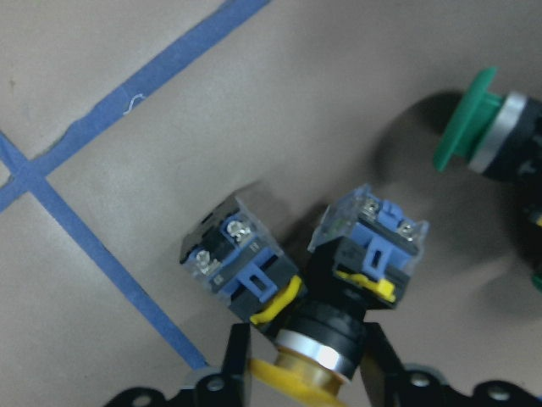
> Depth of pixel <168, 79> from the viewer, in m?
Roughly 0.157 metres from the viewpoint.
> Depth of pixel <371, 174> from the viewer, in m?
Roughly 0.167 metres from the viewpoint.
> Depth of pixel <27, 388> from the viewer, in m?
Roughly 0.211 metres from the viewpoint.
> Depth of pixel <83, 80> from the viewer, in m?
Roughly 0.159 metres from the viewpoint.
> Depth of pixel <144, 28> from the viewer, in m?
Roughly 0.151 metres from the viewpoint.
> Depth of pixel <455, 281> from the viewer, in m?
Roughly 0.182 metres from the viewpoint.
